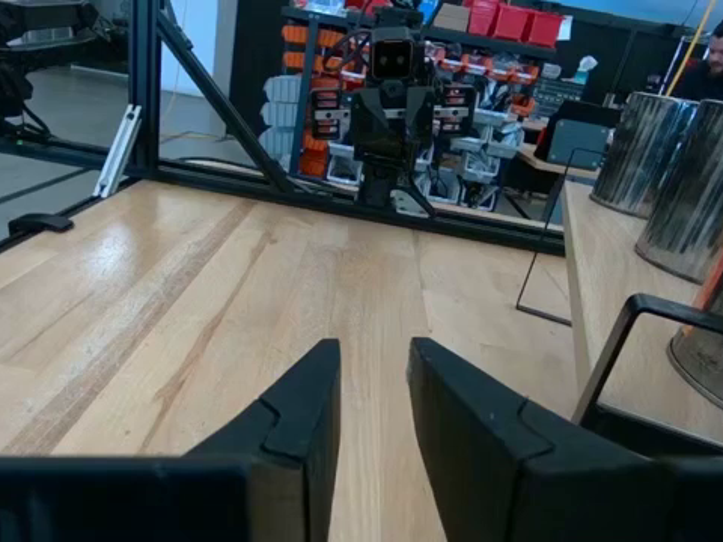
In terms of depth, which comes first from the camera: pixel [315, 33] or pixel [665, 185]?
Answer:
That would be pixel [665, 185].
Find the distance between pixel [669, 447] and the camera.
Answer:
The depth is 14.8 cm.
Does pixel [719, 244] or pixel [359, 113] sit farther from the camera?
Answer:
The more distant is pixel [359, 113].
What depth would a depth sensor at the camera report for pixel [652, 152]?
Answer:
Somewhere near 38.9 cm.
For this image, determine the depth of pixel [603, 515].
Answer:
Estimated at 4.4 cm.
